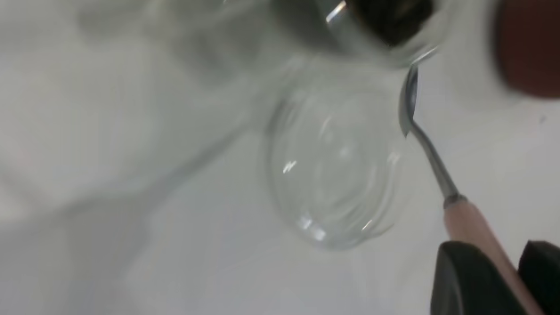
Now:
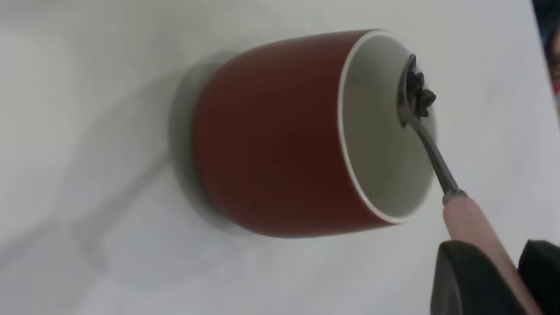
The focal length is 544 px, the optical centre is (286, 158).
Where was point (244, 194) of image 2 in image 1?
[538, 57]
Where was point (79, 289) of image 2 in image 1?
[434, 97]
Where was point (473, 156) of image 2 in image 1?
out of view
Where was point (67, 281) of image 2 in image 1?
[430, 90]
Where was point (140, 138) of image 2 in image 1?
[466, 17]
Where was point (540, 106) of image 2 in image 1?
out of view
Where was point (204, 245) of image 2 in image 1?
[487, 99]
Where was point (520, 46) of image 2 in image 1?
out of view
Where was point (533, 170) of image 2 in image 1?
out of view
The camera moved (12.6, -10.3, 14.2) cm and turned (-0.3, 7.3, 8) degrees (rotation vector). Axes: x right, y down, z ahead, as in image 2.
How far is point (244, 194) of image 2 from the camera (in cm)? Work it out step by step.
Same point in image 1: (538, 57)
Lens distortion: small
With the camera's turn undone = (538, 57) rotated by (0.3, -7.3, -8) degrees = (443, 31)
Disparity in x = 443 − 244 = 199 px
Pixels from centre = 443 − 286 = 157 px
Depth = (focal length × move right − pixels from centre × move ahead) ÷ disparity = (544 × 12.6 − 157 × 14.2) ÷ 199 = (6854.4 − 2229.4) ÷ 199 = 4625 ÷ 199 = 23.2 cm
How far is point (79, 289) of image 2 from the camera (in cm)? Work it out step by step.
Same point in image 1: (434, 97)
Lens distortion: small
With the camera's turn undone = (434, 97) rotated by (0.3, -7.3, -8) degrees = (352, 81)
Disparity in x = 352 − 79 = 273 px
Pixels from centre = 352 − 286 = 66 px
Depth = (focal length × move right − pixels from centre × move ahead) ÷ disparity = (544 × 12.6 − 66 × 14.2) ÷ 273 = (6854.4 − 937.2) ÷ 273 = 5917.2 ÷ 273 = 21.7 cm
